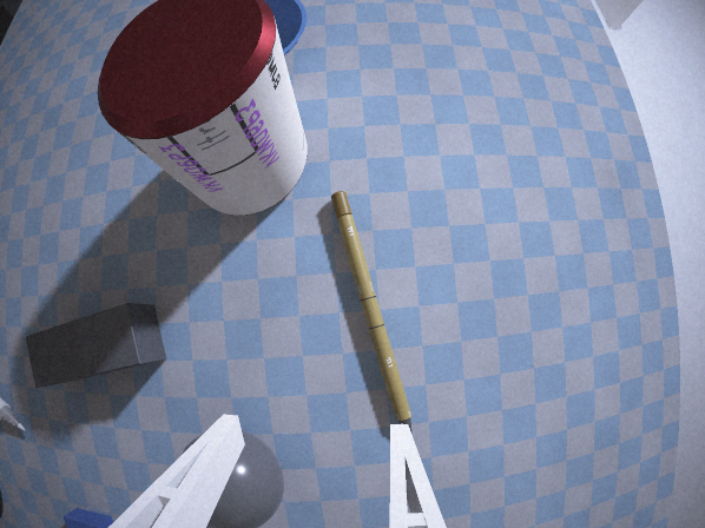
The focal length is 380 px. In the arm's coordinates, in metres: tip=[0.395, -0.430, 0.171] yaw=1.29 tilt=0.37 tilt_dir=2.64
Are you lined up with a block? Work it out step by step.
Block: pixel (96, 344)
Where the gripper would land: (338, 368)
Offset right in the picture ≈ -0.134 m
Offset up in the picture ≈ 0.008 m
Picture right, in the arm's axes = (cos(yaw), sin(yaw)) = (cos(1.29), sin(1.29)) = (0.277, 0.961)
Picture up, in the arm's axes = (-sin(yaw), cos(yaw)) = (-0.961, 0.277)
Move = offset right * picture right + offset up * picture up = -0.134 * (0.277, 0.961) + 0.008 * (-0.961, 0.277) = (-0.045, -0.127) m
New position = tip + move = (0.395, -0.430) + (-0.045, -0.127) = (0.350, -0.557) m
Distance to move = sqrt((-0.045)^2 + (-0.127)^2) = 0.135 m
Lined up (within 0.02 m)? 0.135 >= 0.02, so no
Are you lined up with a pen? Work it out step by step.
Pen: pixel (371, 309)
Where the gripper would land: (338, 368)
Offset right in the picture ≈ 0.018 m
Offset up in the picture ≈ 0.033 m
Picture right, in the arm's axes = (cos(yaw), sin(yaw)) = (cos(1.29), sin(1.29)) = (0.277, 0.961)
Picture up, in the arm's axes = (-sin(yaw), cos(yaw)) = (-0.961, 0.277)
Move = offset right * picture right + offset up * picture up = 0.018 * (0.277, 0.961) + 0.033 * (-0.961, 0.277) = (-0.027, 0.026) m
New position = tip + move = (0.395, -0.430) + (-0.027, 0.026) = (0.368, -0.404) m
Distance to move = sqrt((-0.027)^2 + 0.026^2) = 0.037 m
Lined up (within 0.02 m)? 0.037 >= 0.02, so no
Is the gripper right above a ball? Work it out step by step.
Ball: pixel (249, 489)
Where the gripper would land: (338, 368)
Offset right in the picture ≈ -0.038 m
Offset up in the picture ≈ -0.052 m
Picture right, in the arm's axes = (cos(yaw), sin(yaw)) = (cos(1.29), sin(1.29)) = (0.277, 0.961)
Picture up, in the arm's axes = (-sin(yaw), cos(yaw)) = (-0.961, 0.277)
Move = offset right * picture right + offset up * picture up = -0.038 * (0.277, 0.961) + (-0.052) * (-0.961, 0.277) = (0.039, -0.051) m
New position = tip + move = (0.395, -0.430) + (0.039, -0.051) = (0.434, -0.481) m
Distance to move = sqrt(0.039^2 + (-0.051)^2) = 0.064 m
Lined up (within 0.02 m)? 0.064 >= 0.02, so no
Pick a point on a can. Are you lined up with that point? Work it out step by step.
Can: pixel (209, 97)
Where the gripper would land: (338, 368)
Offset right in the picture ≈ -0.038 m
Offset up in the picture ≈ 0.096 m
Picture right, in the arm's axes = (cos(yaw), sin(yaw)) = (cos(1.29), sin(1.29)) = (0.277, 0.961)
Picture up, in the arm's axes = (-sin(yaw), cos(yaw)) = (-0.961, 0.277)
Move = offset right * picture right + offset up * picture up = -0.038 * (0.277, 0.961) + 0.096 * (-0.961, 0.277) = (-0.103, -0.010) m
New position = tip + move = (0.395, -0.430) + (-0.103, -0.010) = (0.292, -0.440) m
Distance to move = sqrt((-0.103)^2 + (-0.010)^2) = 0.103 m
Lined up (within 0.02 m)? 0.103 >= 0.02, so no
